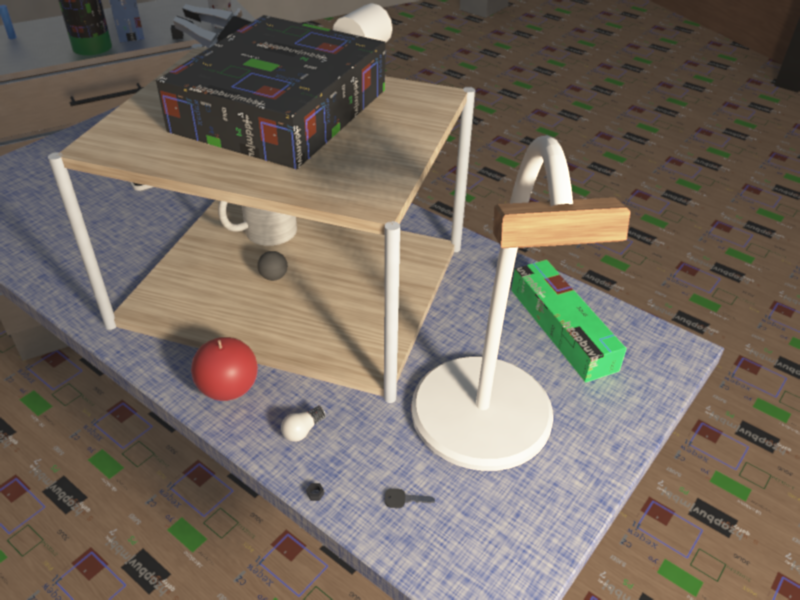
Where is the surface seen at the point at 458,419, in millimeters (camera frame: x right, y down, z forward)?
(64, 131, 823)

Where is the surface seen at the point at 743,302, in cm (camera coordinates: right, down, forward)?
(99.6, 0.7, 217.2)

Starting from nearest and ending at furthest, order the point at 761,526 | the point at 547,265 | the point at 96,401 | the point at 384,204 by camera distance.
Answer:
1. the point at 384,204
2. the point at 547,265
3. the point at 761,526
4. the point at 96,401

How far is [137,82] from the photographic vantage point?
175.6cm

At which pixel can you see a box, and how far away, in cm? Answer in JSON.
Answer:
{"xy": [273, 89], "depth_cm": 77.2}

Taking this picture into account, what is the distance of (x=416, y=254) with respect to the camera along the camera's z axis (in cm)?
104.8

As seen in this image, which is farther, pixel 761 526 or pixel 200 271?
pixel 761 526

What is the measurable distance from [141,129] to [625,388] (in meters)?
0.63

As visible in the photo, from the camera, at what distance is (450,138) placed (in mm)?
2844

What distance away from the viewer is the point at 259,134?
76.6 centimetres

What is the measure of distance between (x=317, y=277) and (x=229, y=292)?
117 millimetres

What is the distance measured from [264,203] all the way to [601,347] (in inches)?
16.67

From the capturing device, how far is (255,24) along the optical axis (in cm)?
89.7

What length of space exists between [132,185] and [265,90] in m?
0.49

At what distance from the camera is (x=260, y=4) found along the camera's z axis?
350.5cm

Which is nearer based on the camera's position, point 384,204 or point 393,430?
point 384,204

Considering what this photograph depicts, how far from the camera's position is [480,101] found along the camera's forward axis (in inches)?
120.99

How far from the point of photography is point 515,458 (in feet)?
2.59
